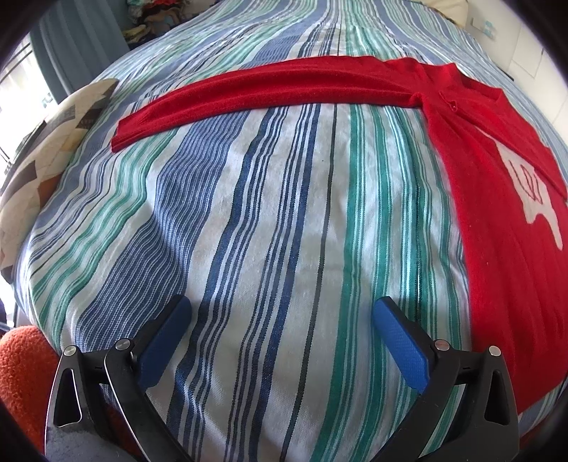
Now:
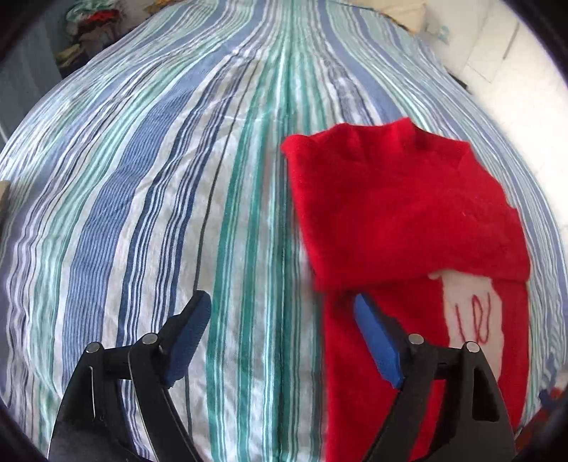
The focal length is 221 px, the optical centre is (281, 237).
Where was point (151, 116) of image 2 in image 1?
[272, 42]
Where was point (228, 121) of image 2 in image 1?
[334, 49]
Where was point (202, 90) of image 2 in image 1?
[307, 35]
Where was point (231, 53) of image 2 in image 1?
[316, 23]
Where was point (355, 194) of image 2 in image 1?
[425, 86]
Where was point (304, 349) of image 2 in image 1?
[414, 130]
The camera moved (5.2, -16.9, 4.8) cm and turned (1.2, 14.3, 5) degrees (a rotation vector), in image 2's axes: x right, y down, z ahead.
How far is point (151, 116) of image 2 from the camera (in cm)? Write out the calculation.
Match in image 1: (272, 42)
Lens distortion: too large to triangulate
Estimated depth ~ 20.8 cm
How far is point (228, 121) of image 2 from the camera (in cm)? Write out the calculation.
Match in image 1: (334, 49)
Lens distortion: too large to triangulate
Estimated depth ~ 21.3 cm
